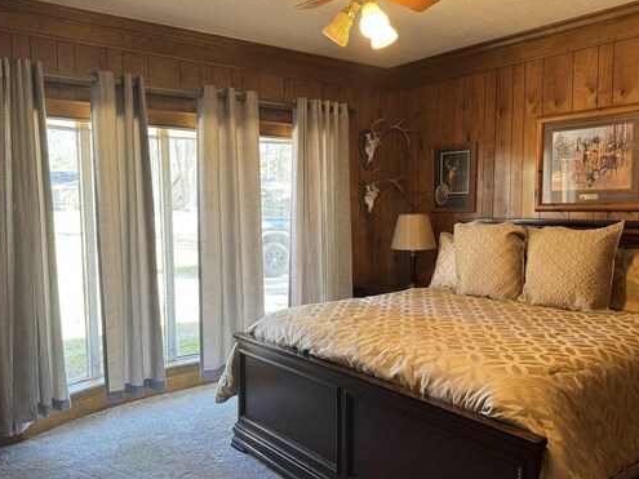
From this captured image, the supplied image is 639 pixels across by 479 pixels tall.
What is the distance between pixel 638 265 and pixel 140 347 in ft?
9.83

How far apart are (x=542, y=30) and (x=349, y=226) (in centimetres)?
197

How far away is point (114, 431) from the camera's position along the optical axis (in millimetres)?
3356

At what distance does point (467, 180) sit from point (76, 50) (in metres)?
2.86

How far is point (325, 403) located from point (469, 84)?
9.58 ft

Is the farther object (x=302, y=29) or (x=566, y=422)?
(x=302, y=29)

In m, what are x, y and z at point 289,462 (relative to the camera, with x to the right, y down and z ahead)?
(-0.14, 1.07, 2.71)

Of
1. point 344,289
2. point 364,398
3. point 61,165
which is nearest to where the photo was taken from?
point 364,398

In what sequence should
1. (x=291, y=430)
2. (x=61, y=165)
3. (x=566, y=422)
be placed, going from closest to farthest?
(x=566, y=422), (x=291, y=430), (x=61, y=165)

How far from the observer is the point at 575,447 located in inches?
69.5

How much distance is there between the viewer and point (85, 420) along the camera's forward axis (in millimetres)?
3555

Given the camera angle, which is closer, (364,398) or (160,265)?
(364,398)

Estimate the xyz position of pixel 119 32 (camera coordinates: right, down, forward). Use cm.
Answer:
(-123, -127, 359)

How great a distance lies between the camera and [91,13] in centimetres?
345

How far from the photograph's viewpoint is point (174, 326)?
420cm

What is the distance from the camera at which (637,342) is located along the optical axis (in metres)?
2.32

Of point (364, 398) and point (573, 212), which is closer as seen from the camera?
point (364, 398)

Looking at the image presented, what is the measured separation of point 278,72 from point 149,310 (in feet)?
6.51

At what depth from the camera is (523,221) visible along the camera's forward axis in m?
3.98

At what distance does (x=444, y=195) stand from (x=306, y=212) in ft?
3.84

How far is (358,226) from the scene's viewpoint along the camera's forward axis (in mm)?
4867

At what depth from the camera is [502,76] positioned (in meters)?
4.17

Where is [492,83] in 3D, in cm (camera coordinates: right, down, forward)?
(129, -116, 424)
